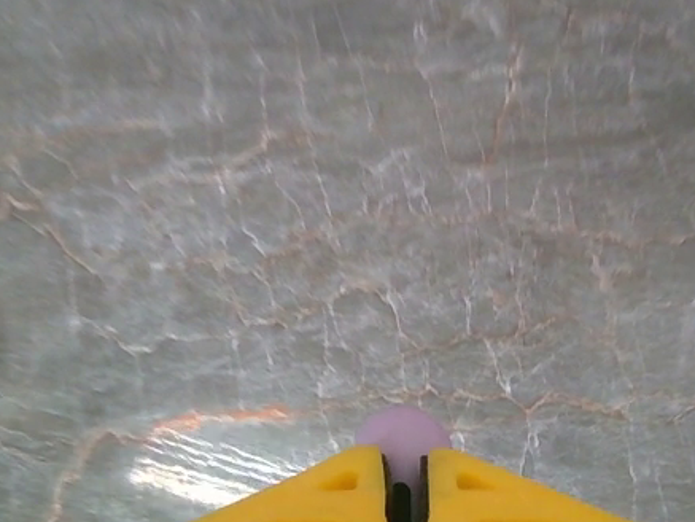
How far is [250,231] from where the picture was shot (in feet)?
0.732

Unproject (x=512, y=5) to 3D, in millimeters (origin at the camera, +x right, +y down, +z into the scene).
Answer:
(55, -85, 199)

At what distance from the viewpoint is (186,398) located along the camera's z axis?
23.0cm

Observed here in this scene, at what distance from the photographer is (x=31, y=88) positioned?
246 mm

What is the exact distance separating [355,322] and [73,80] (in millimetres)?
140

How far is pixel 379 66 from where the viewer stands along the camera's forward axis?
8.30 inches

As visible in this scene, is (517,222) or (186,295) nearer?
(517,222)

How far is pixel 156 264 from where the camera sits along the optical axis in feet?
0.763

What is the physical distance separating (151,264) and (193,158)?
41mm

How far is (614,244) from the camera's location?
0.628 feet

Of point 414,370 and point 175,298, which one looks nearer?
point 414,370

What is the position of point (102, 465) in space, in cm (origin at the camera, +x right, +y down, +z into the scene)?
(-8.9, 7.5, 23.9)

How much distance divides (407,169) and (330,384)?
7.8 centimetres

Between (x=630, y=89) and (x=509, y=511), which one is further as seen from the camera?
(x=630, y=89)

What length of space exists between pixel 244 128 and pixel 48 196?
0.081m

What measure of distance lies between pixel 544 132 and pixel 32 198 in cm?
19.0

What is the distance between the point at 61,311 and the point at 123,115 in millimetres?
76

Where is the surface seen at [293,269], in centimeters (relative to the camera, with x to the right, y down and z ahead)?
(-1.8, 0.3, 21.9)

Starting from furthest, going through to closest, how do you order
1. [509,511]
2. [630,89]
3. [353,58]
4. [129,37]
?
1. [129,37]
2. [353,58]
3. [630,89]
4. [509,511]

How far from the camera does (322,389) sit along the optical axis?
0.711 feet

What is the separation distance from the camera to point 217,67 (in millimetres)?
226

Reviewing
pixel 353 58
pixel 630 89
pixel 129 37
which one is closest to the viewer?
pixel 630 89

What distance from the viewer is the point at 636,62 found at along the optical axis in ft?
0.620
